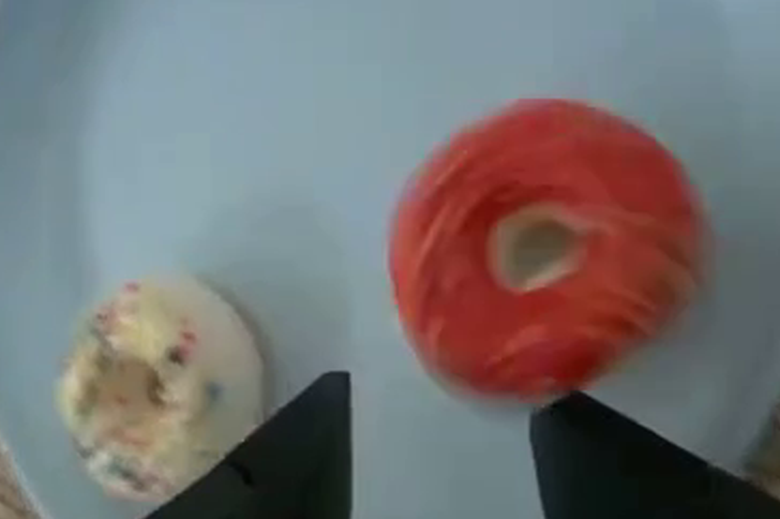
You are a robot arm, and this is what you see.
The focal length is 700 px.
[request] Looking from the bottom of the picture upward, is the small pale sprinkled donut at (153, 384) seen later than the small red donut at (547, 245)?
[reply] no
[request] For the shortest reach from an image edge to the small pale sprinkled donut at (153, 384), should the arm enter from the right or left edge?
[reply] left
[request] If a card slides sideways across the lens and the small pale sprinkled donut at (153, 384) is still visible after the small red donut at (547, 245) is hidden, which side did the card come from, left or right?
[reply] right
[request] A curtain is lowered over the photo from its top edge. Which of the small red donut at (547, 245) or the small pale sprinkled donut at (153, 384) gets covered first?
[reply] the small red donut
